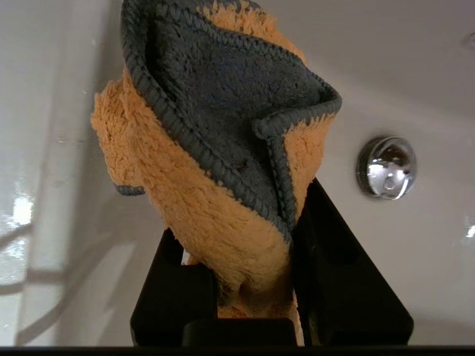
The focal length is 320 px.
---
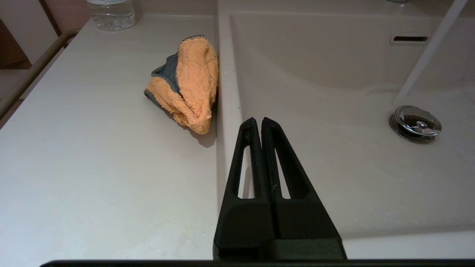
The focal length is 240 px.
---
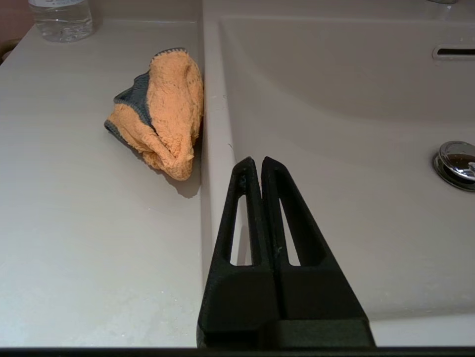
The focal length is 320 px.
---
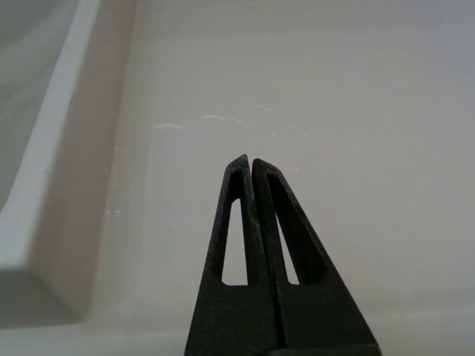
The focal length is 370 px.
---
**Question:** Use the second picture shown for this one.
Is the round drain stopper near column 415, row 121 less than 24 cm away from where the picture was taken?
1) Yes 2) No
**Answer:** 2

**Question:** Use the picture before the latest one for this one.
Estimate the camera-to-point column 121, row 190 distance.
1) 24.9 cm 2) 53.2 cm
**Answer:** 1

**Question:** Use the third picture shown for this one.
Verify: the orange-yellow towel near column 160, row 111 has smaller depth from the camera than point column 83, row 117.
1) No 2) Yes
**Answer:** 2

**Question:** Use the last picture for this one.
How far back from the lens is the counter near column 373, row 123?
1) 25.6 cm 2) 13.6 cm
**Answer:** 1

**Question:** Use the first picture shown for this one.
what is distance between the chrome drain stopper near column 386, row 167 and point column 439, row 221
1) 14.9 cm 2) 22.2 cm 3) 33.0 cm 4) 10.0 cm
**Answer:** 4

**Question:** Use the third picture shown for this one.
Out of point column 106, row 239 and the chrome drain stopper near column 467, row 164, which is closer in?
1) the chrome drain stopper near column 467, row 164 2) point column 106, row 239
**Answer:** 2

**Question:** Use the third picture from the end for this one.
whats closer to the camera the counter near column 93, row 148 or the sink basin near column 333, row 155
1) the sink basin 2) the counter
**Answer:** 2

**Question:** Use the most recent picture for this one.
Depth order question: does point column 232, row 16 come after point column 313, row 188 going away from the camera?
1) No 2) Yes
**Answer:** 2

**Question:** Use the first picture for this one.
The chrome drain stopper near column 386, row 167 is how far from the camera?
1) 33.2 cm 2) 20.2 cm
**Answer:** 1

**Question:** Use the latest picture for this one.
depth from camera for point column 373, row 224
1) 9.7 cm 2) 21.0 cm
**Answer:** 2

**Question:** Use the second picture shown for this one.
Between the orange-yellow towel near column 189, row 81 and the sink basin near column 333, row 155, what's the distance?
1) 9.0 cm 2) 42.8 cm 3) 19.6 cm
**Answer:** 3

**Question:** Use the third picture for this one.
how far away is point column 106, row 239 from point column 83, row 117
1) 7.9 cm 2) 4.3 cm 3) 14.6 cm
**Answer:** 3

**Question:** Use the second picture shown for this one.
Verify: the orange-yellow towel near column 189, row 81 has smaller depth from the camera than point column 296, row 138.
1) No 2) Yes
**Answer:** 2

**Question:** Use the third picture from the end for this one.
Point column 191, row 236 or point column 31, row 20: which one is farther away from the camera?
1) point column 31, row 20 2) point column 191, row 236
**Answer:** 1

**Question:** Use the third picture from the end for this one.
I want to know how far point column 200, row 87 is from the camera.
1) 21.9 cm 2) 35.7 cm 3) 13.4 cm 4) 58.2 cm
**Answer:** 1

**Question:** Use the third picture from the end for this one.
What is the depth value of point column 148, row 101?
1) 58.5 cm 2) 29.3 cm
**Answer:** 2

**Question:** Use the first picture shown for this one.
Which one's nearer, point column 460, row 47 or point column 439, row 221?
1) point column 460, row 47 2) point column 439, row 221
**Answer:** 1

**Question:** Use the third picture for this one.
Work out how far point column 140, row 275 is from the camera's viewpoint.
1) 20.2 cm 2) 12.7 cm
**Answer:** 1

